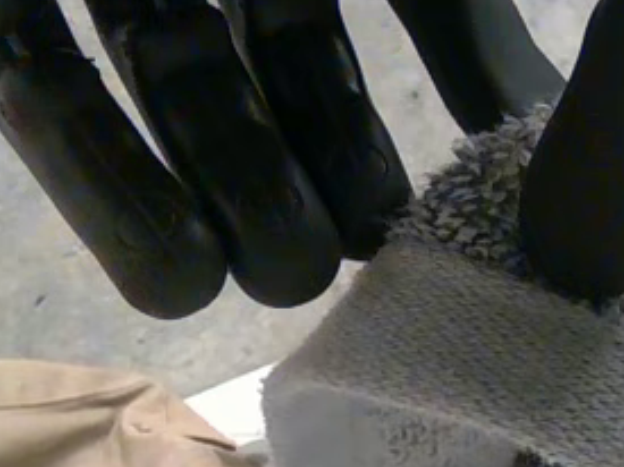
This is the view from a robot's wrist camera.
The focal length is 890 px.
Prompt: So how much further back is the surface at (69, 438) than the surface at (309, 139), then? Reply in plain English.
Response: It's 27.8 cm farther away.

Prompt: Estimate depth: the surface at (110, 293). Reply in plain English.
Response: Around 61.1 cm.

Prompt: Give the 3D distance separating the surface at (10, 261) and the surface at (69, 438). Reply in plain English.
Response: Best guess: 20.1 cm.

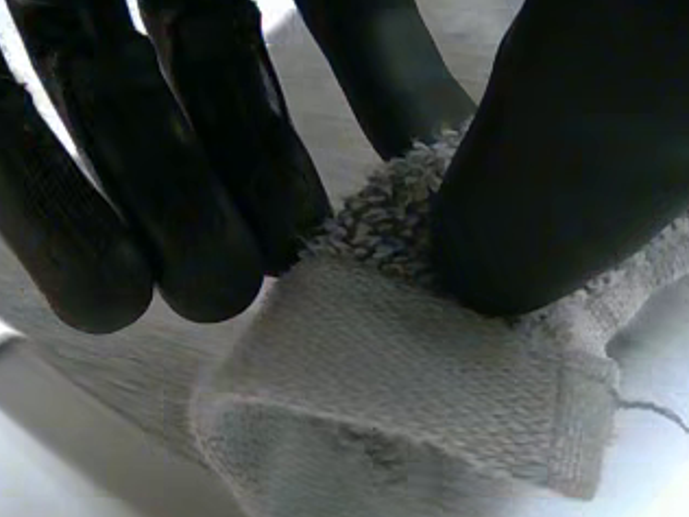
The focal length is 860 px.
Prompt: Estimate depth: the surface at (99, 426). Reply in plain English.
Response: Around 23.9 cm.

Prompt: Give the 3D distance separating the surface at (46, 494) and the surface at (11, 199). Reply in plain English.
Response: Best guess: 13.6 cm.

